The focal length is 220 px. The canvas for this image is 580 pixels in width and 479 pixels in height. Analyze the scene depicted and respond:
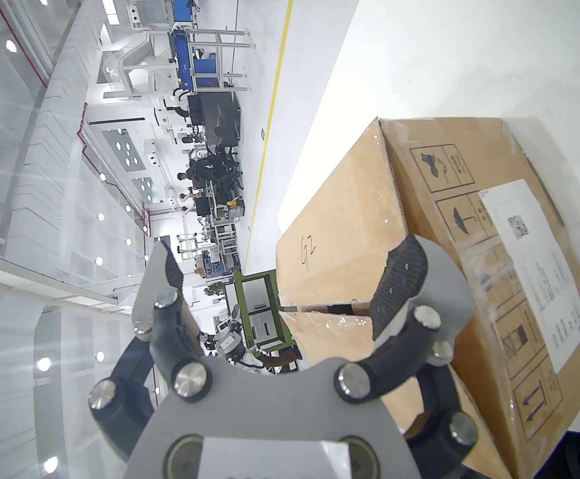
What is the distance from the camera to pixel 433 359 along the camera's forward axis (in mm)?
68

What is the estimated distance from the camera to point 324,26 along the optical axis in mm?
1271

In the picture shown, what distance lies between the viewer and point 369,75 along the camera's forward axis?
0.328 meters

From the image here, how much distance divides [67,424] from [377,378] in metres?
5.762

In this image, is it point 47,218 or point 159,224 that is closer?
point 47,218

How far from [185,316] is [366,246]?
0.124m

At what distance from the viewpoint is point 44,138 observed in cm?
336.0

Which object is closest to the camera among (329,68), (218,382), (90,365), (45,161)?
(218,382)

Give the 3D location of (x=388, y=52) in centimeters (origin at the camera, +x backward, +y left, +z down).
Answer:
(-28.6, -15.1, -25.3)

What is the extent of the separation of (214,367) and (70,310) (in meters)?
5.978

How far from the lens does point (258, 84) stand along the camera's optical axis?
8.469 feet

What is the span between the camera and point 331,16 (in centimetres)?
119.4

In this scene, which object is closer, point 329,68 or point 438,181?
point 438,181

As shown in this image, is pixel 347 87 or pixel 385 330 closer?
pixel 385 330

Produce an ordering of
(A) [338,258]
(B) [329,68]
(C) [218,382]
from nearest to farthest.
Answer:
(C) [218,382], (A) [338,258], (B) [329,68]

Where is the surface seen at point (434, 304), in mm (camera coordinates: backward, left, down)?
(-72, -53, 25)

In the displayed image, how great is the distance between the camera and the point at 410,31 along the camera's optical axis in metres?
0.249

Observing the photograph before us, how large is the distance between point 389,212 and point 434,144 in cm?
6.2

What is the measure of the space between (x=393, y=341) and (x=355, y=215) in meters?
0.112

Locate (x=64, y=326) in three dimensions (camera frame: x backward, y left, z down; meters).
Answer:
(-3.841, 4.095, 1.768)

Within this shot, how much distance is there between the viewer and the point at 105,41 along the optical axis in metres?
4.426

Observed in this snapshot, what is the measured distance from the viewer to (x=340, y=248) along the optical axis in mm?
190

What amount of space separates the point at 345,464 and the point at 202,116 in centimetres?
414.0
